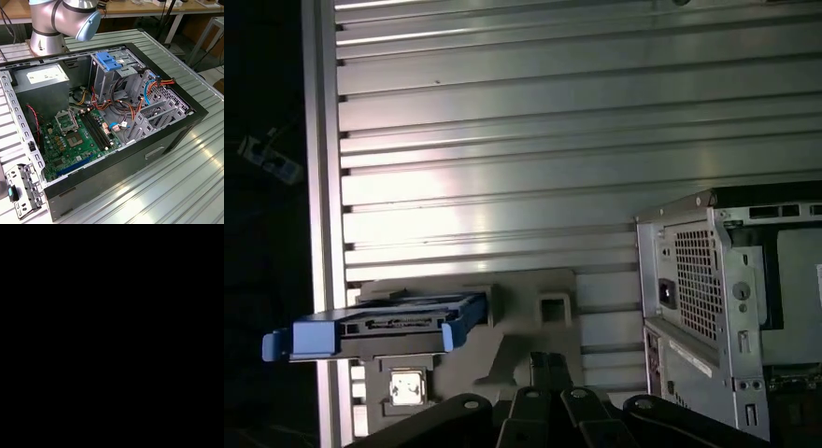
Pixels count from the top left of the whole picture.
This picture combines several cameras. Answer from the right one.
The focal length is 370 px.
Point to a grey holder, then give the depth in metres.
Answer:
(523, 322), 0.365 metres

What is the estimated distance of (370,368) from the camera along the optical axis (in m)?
0.366

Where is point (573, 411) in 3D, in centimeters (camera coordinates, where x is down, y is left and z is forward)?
(5.2, -1.4, 10.4)

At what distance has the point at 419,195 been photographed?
38.2cm

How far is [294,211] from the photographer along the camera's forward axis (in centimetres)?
122.3

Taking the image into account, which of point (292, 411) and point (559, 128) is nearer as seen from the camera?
point (559, 128)

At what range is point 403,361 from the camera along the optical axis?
1.171ft

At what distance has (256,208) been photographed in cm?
122.7

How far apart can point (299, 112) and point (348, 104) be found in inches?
41.59

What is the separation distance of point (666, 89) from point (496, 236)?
0.229m

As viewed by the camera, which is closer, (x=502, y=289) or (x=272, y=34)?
(x=502, y=289)

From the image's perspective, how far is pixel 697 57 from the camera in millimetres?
374

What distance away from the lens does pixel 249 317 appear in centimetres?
121.5

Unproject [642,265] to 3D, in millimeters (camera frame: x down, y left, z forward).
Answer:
(35, -116, 356)

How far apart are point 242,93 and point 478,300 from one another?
4.634 ft

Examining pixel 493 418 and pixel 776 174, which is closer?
pixel 493 418

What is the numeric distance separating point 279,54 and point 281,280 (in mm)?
778

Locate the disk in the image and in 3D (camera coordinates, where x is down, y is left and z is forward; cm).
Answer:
[378,328], at (6.0, 8.7, 22.2)

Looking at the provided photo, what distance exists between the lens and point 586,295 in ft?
1.210
